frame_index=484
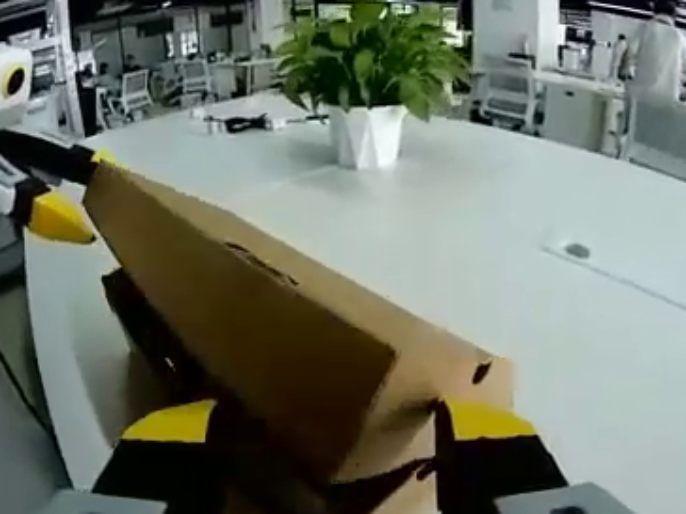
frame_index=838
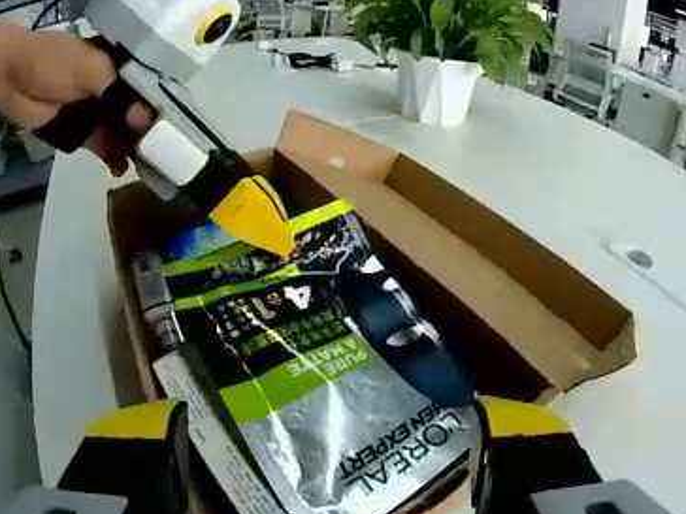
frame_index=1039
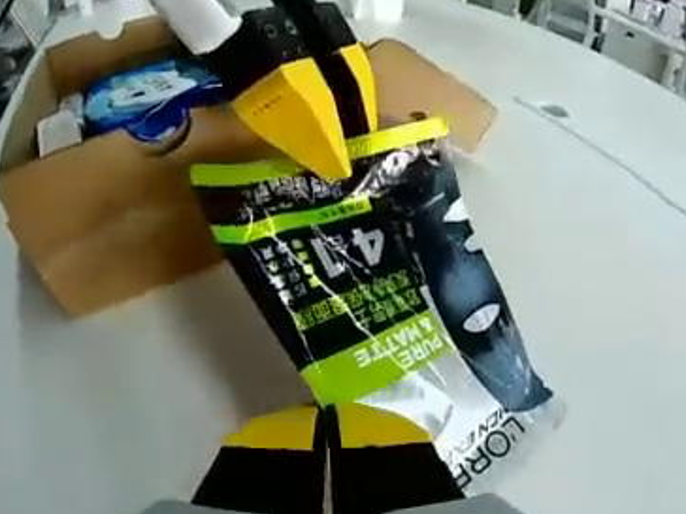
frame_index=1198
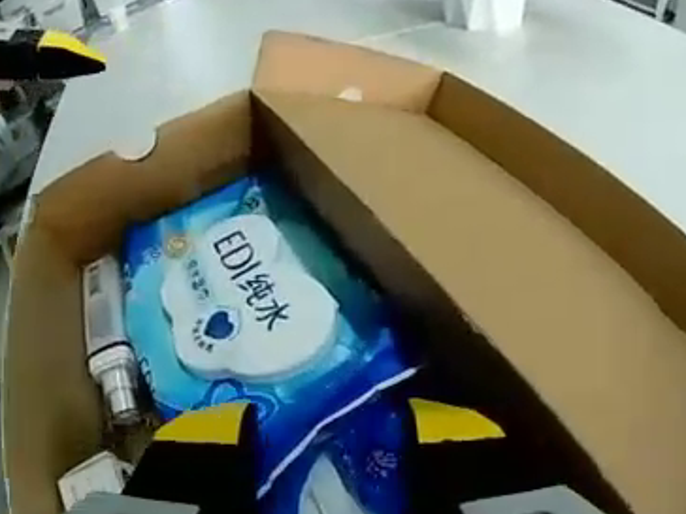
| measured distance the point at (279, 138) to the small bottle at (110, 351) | 14.4 cm |
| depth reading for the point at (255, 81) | 21.8 cm |
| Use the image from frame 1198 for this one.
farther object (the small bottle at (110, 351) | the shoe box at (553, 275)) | The small bottle |
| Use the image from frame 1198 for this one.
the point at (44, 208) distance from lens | 18.7 cm |
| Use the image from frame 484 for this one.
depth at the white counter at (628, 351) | 31.8 cm |
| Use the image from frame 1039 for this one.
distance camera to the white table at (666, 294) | 20.6 cm |
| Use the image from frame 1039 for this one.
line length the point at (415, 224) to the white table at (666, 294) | 20.1 cm |
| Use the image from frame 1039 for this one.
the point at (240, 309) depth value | 19.1 cm |
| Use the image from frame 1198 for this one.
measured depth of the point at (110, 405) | 16.5 cm |
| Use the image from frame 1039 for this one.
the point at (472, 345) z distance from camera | 15.1 cm |
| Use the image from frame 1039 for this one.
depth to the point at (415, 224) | 16.2 cm |
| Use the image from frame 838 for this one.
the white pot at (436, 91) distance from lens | 63.9 cm |
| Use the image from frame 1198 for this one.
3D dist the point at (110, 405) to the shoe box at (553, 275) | 21.2 cm |
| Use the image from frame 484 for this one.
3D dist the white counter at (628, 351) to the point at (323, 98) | 65.2 cm |
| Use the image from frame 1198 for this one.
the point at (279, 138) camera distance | 19.9 cm |
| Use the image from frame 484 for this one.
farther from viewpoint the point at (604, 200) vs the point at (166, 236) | The point at (604, 200) |
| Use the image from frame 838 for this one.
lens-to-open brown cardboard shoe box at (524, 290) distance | 31.6 cm |
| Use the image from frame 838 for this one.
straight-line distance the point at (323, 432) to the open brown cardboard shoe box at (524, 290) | 22.9 cm |
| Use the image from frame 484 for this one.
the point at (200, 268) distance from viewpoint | 14.3 cm |
